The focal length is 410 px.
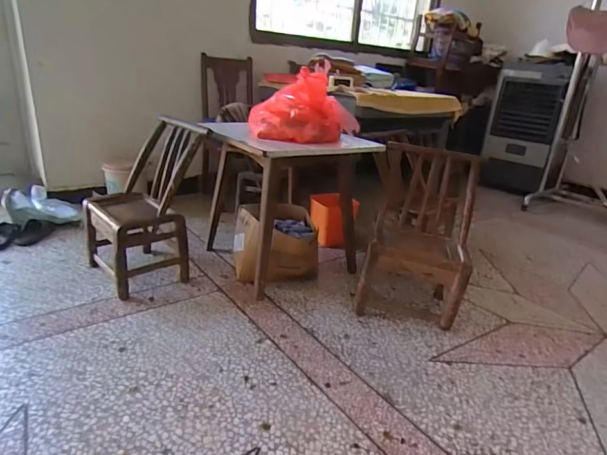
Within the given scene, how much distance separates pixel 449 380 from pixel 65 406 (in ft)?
3.778

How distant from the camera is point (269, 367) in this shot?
131.0 cm

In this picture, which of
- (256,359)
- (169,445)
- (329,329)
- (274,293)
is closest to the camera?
(169,445)

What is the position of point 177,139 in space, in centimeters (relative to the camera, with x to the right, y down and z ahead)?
(-56.1, -39.4, 181.7)

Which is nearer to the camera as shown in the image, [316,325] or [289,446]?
[289,446]

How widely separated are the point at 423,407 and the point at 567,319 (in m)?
0.968

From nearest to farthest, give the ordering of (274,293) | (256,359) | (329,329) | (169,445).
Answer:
(169,445), (256,359), (329,329), (274,293)

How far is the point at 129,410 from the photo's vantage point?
3.672ft

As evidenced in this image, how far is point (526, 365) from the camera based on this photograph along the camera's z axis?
144.7cm

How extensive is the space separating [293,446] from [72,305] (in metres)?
1.115

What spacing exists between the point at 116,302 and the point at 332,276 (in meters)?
0.942

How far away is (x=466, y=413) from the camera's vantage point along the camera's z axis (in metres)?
1.206

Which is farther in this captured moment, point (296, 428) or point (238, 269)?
point (238, 269)

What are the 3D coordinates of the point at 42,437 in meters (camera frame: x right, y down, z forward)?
(-0.667, 0.537, 1.042)

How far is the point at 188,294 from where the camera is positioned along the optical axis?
1693 millimetres

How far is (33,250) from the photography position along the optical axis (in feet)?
6.922

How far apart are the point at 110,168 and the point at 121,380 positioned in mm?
1797

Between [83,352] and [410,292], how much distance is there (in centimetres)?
131.8

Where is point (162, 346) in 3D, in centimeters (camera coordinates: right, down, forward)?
(-47.9, 40.2, 138.1)

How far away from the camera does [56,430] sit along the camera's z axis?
3.481 ft

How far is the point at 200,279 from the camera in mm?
1827

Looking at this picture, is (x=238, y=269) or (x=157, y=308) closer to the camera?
(x=157, y=308)

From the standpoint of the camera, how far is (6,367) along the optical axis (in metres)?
1.293
